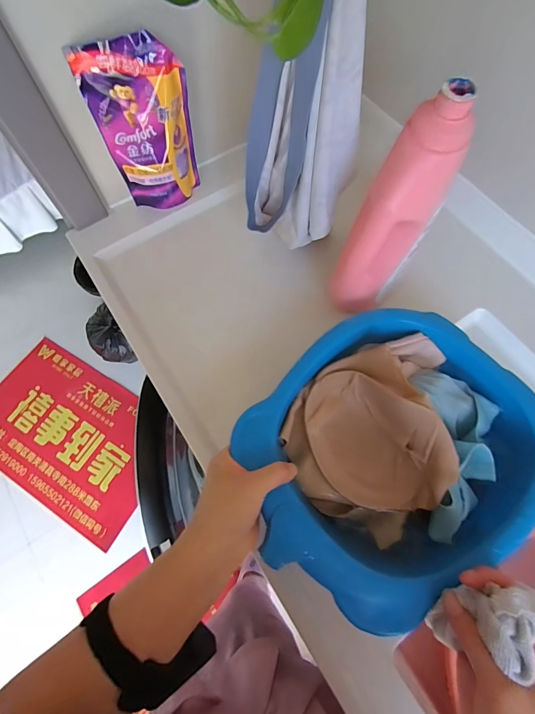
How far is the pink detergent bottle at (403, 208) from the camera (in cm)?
38.8
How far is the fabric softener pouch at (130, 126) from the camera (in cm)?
51.1
